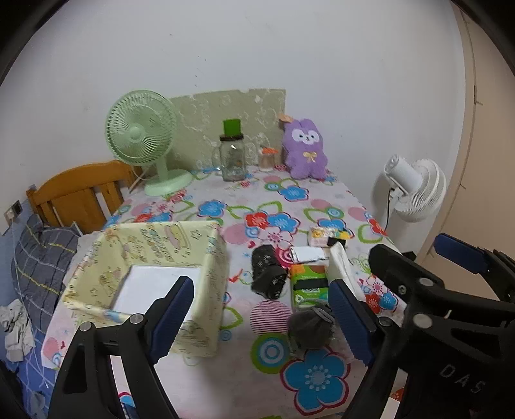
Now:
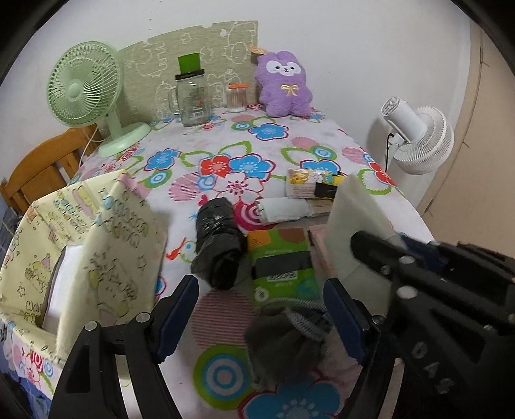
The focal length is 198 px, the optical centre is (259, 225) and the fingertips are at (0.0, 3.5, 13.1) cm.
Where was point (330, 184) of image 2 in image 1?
[337, 238]
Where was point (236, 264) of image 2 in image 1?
[282, 284]
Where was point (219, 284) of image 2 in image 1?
[272, 295]
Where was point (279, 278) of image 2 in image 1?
[309, 291]
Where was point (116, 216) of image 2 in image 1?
[216, 249]
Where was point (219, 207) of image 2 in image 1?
[268, 250]
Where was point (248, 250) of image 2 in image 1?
[292, 275]
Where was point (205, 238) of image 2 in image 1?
[262, 268]
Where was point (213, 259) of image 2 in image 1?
[272, 279]
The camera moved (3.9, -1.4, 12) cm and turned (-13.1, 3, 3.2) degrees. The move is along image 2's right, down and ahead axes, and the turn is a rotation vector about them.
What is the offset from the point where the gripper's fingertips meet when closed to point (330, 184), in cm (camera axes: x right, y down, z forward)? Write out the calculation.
In image 1: (337, 238)
Lens distortion: small
With the camera's turn undone = (337, 238) rotated by (13.1, -3, -3.2) degrees = (326, 189)
Parallax in y = 189 − 184 = 5 px, too small to triangulate
Depth ≈ 20.8 cm
Right of the camera ≈ 7.9 cm
Down from the camera ≈ -4.6 cm
From the fingertips = (right, down, depth) − fingertips = (7.9, -4.6, 20.8) − (0.0, 3.5, 13.1) = (7.9, -8.1, 7.7) cm
Between the fingers? no
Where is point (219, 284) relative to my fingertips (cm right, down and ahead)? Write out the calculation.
In image 1: (272, 295)
Lens distortion: small
With the camera's turn undone = (272, 295) rotated by (13.1, -3, -3.2) degrees = (264, 247)
Parallax in x = 264 − 219 = 45 px
Pixels from centre = 264 − 259 = 5 px
Depth = (focal length × move right − pixels from centre × move ahead) / parallax = (198 × 3.9 − 5 × 12) / 45 = (772.2 − 60) / 45 = 712.2 / 45 = 15.8 cm
Right of the camera ≈ -3.4 cm
Down from the camera ≈ 4.9 cm
From the fingertips = (right, down, depth) − fingertips = (-3.4, 4.9, 15.8) − (0.0, 3.5, 13.1) = (-3.4, 1.4, 2.7) cm
Between the fingers? no
